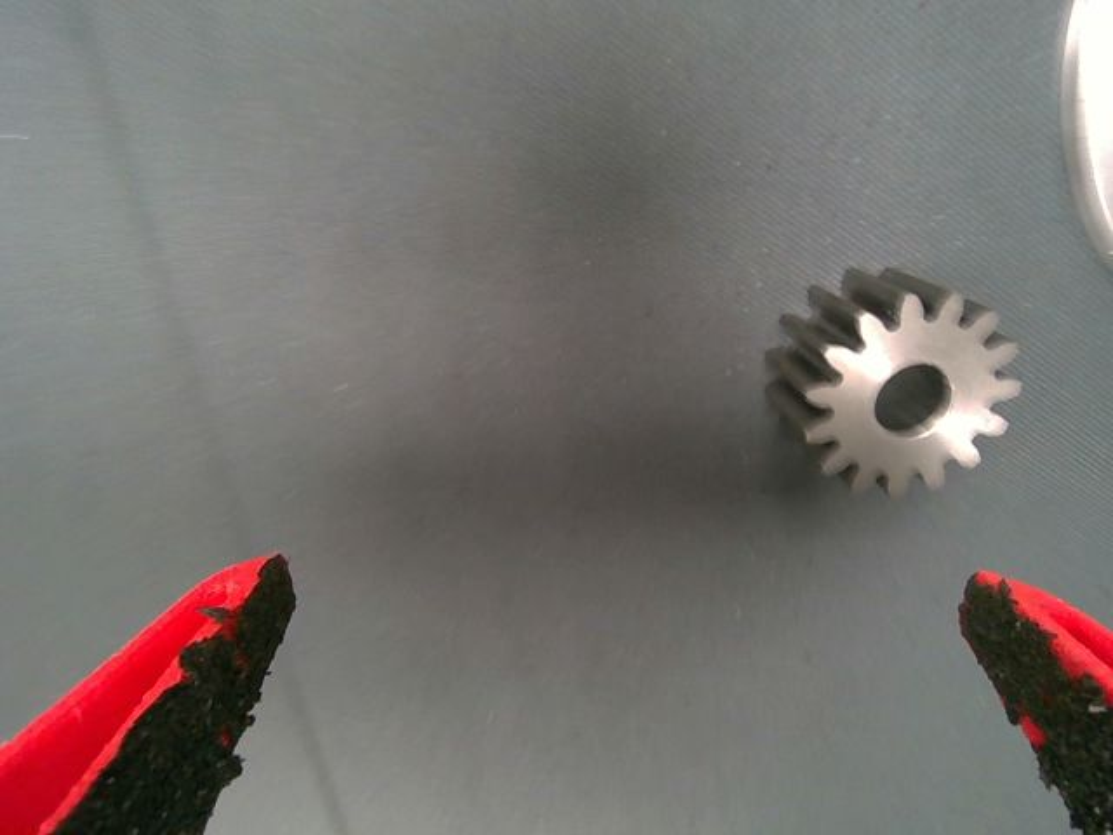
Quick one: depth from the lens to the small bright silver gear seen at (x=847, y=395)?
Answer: 131 mm.
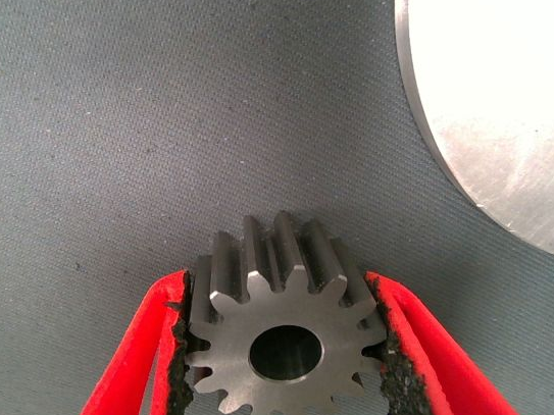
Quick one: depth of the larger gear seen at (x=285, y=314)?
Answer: 75 mm.
